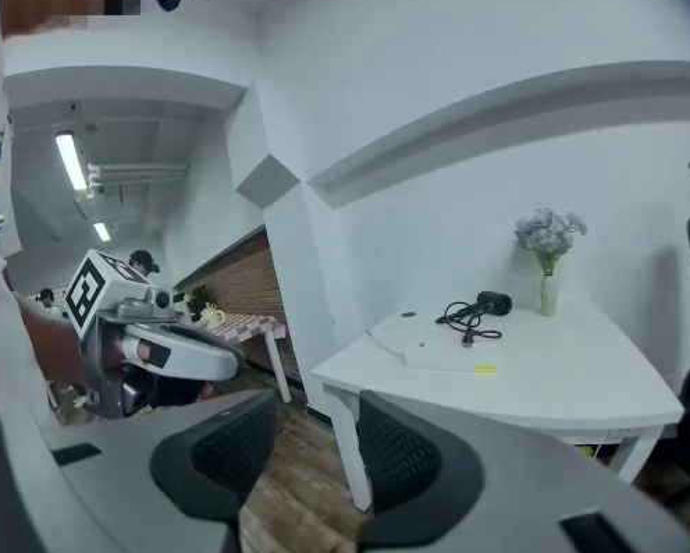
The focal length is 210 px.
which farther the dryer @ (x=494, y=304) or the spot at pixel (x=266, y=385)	the spot at pixel (x=266, y=385)
